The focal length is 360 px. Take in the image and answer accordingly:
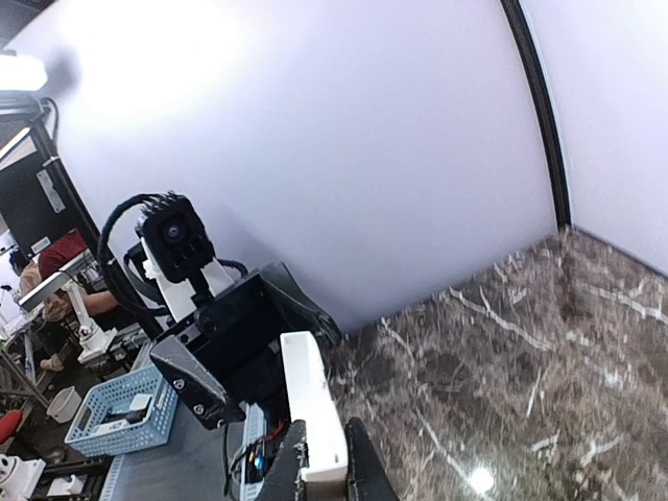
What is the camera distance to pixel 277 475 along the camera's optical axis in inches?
2.55

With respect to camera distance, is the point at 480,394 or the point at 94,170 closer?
the point at 480,394

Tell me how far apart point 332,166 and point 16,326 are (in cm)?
349.2

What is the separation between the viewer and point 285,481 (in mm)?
63

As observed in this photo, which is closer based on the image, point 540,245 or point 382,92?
point 382,92

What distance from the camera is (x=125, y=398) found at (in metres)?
0.803

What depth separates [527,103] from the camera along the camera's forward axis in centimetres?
67.2

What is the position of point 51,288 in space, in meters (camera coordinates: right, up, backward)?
(-0.738, -0.101, -0.772)

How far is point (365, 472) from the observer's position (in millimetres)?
65

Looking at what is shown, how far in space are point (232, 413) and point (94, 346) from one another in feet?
4.241

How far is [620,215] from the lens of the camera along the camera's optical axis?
56.1 cm

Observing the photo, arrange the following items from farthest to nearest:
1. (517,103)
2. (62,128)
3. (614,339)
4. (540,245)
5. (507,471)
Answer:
(540,245) > (517,103) > (62,128) > (614,339) > (507,471)

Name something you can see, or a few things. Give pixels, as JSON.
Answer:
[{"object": "blue basket", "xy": [124, 412]}]

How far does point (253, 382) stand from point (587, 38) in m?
0.745

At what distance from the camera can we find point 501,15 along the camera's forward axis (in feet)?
1.938

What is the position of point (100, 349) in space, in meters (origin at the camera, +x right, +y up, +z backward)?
(-0.827, -0.362, -1.114)

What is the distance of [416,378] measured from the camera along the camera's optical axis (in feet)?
1.856

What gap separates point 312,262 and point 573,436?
56.3 centimetres
